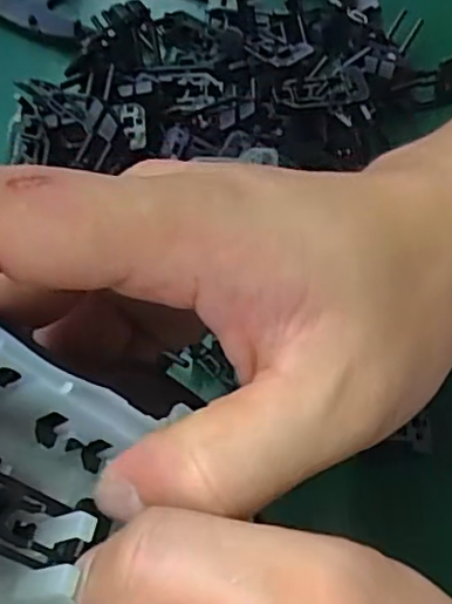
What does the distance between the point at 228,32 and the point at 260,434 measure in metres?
0.238

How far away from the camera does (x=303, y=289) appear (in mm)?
156

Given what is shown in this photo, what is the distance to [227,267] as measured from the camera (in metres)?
0.151

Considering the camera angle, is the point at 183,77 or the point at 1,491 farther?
the point at 183,77

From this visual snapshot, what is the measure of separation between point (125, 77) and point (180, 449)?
0.717 feet

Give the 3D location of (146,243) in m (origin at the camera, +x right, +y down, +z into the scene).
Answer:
(-0.016, -0.012, 0.146)

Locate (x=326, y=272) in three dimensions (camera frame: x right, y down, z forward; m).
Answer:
(0.022, -0.006, 0.158)

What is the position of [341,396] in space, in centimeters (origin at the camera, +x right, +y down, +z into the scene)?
(2.6, 2.1, 15.6)

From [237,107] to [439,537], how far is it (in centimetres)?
19.7

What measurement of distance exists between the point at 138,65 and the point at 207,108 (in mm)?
43

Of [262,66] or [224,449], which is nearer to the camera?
[224,449]

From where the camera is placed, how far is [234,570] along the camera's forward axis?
130 millimetres

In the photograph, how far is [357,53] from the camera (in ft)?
1.086

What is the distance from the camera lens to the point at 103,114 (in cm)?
29.7

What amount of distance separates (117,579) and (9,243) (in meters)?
0.069

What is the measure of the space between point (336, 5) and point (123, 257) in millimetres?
241

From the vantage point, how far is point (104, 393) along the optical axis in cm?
16.0

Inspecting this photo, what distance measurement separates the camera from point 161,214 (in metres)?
0.147

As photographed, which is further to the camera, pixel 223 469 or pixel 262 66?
pixel 262 66

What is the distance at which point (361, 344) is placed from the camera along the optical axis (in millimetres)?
159

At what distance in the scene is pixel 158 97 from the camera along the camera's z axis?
31.2 centimetres
